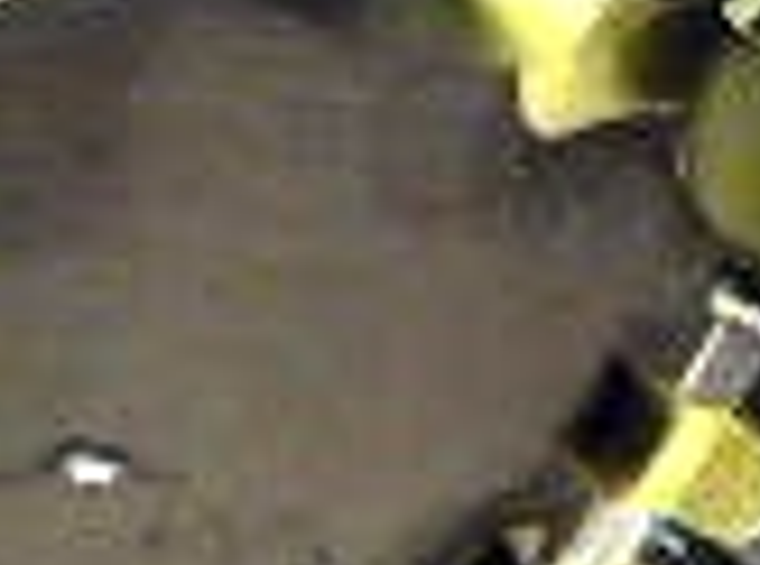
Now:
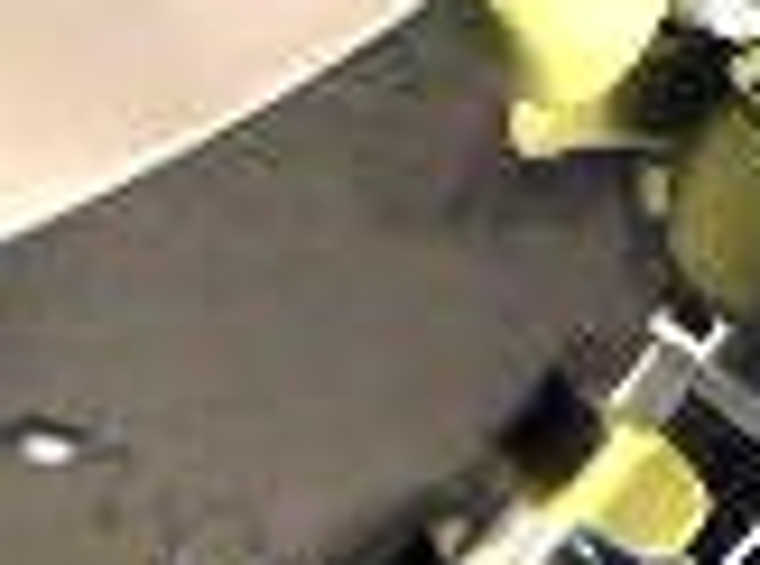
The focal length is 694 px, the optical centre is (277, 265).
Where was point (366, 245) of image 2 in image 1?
[390, 241]
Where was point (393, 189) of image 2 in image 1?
[419, 191]
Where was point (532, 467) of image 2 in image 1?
[604, 461]
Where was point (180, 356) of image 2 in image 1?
[216, 368]
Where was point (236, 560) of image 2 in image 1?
out of view
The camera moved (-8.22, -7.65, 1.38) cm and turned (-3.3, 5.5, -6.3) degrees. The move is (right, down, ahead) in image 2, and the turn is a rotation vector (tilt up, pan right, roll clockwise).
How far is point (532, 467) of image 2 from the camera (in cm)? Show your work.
In image 1: (604, 461)
Lens distortion: too large to triangulate
Depth ≈ 254.0 cm
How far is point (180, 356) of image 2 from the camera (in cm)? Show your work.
In image 1: (216, 368)
Lens distortion: small
Without the rotation = (216, 368) rotated by (3.3, -5.5, 6.3) degrees = (140, 318)
Shift in x = 140 − 180 = -40 px
Pixels from centre = 140 − 277 = -137 px
Depth = (focal length × move right − pixels from centre × move ahead) / shift = (694 × (-8.22) − (-137) × 1.38) / (-40) = (-5704.68 − (-189.06)) / (-40) = -5515.62 / (-40) = 137.9 cm
